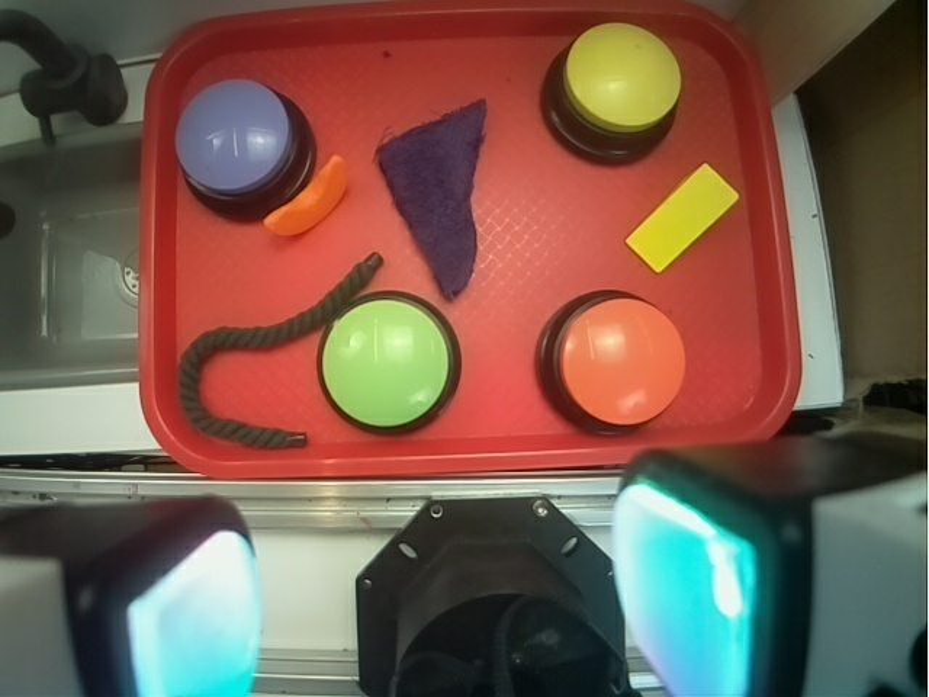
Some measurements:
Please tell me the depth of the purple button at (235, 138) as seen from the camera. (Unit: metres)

0.267 m

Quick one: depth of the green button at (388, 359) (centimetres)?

25.7 cm

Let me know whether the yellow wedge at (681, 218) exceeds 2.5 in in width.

no

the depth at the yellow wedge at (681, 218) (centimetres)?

29.8 cm

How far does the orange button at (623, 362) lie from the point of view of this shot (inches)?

10.4 in

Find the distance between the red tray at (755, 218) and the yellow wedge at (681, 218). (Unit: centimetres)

5.5 cm

